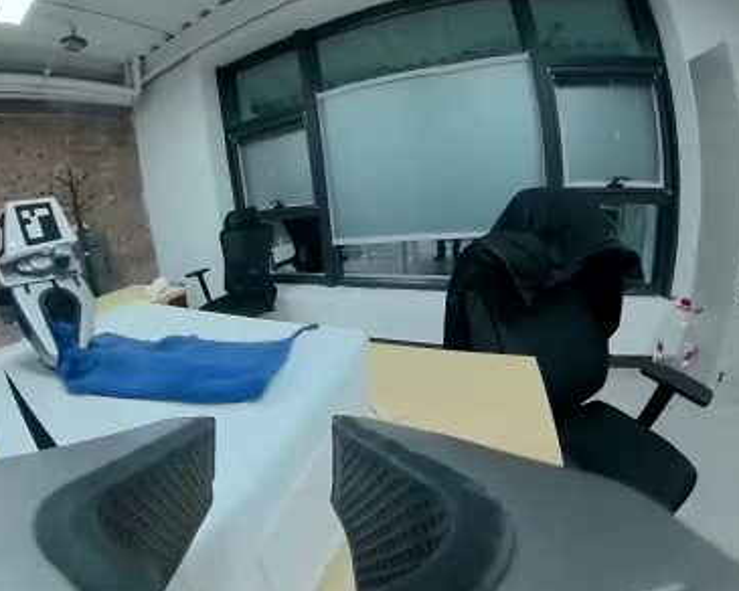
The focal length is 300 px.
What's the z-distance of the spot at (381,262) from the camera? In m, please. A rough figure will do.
Approximately 2.7 m

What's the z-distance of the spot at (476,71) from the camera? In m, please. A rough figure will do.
Approximately 1.9 m

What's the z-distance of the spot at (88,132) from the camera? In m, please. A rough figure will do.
Approximately 2.0 m

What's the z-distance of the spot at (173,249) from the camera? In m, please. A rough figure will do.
Approximately 2.8 m

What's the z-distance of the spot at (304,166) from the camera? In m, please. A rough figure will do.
Approximately 2.5 m

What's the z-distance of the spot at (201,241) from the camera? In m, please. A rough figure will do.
Approximately 2.7 m

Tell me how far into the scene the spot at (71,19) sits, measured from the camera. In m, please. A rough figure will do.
Approximately 1.0 m

